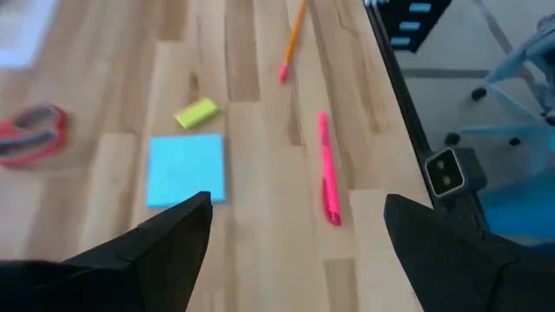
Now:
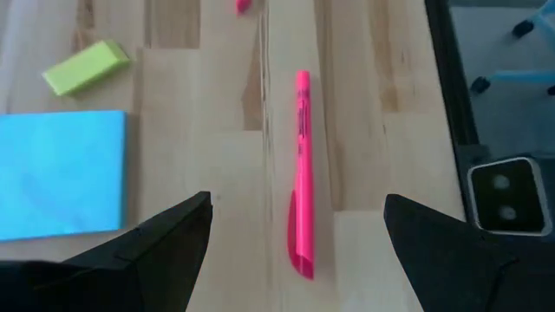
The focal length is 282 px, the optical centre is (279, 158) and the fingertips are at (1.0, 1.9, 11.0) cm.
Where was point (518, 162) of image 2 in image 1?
[447, 151]
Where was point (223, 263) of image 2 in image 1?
[284, 219]
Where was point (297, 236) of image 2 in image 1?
[329, 200]
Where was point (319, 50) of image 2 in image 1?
[330, 101]
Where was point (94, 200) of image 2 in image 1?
[208, 182]
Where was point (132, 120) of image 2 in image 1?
[225, 141]
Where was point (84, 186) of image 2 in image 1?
[202, 175]
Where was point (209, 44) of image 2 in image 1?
[265, 99]
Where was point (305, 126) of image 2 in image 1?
[326, 141]
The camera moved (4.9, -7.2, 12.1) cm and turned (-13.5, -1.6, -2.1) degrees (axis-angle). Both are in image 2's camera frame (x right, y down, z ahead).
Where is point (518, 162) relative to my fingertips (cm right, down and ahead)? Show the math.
Match in image 1: (447, 151)
Lens distortion: small
With the camera's turn undone = (447, 151) rotated by (13.5, 1.6, 2.1) degrees = (465, 89)
Parallax in y = 89 - 162 = -73 px
Pixels from centre = 89 - 158 = -69 px
Depth = (focal length · move down - pixels from centre · move ahead) / parallax = (282 · (-7.2) - (-69) · 12.1) / (-73) = (-2030.4 - (-834.9)) / (-73) = -1195.5 / (-73) = 16.4 cm
Right of the camera ≈ 14.1 cm
Down from the camera ≈ 0.2 cm
Offset = (right, down, depth) - fingertips = (14.1, 0.2, 16.4) - (1.0, 1.9, 11.0) = (13.1, -1.7, 5.4) cm
Between the fingers? no
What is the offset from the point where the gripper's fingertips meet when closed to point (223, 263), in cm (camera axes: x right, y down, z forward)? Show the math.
Match in image 1: (284, 219)
Lens distortion: small
With the camera's turn undone = (284, 219) rotated by (13.5, 1.6, 2.1) degrees = (291, 152)
Parallax in y = 152 - 263 = -111 px
Pixels from centre = 152 - 158 = -6 px
Depth = (focal length · move down - pixels from centre · move ahead) / parallax = (282 · (-7.2) - (-6) · 12.1) / (-111) = (-2030.4 - (-72.6)) / (-111) = -1957.8 / (-111) = 17.6 cm
Right of the camera = (x - centre x) · depth / focal length = (223 - 279) · 17.6 / 282 = -3.5 cm
Down from the camera = (y - centre y) · depth / focal length = (263 - 158) · 17.6 / 282 = 6.6 cm
Offset = (right, down, depth) - fingertips = (-3.5, 6.6, 17.6) - (1.0, 1.9, 11.0) = (-4.5, 4.7, 6.6) cm
Between the fingers? no
